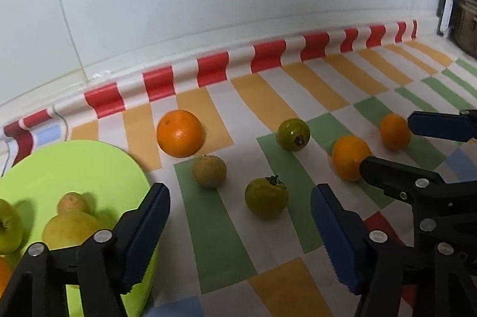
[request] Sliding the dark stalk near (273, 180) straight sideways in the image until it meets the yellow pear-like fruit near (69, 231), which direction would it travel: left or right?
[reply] left
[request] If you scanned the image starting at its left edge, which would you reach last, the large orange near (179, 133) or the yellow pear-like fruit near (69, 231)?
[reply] the large orange
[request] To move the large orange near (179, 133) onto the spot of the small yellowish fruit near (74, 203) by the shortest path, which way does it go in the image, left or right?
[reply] left
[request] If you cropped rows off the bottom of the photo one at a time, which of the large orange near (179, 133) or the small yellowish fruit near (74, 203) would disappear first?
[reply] the small yellowish fruit
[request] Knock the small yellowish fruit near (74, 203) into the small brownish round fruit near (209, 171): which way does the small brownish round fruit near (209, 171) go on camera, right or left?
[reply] right
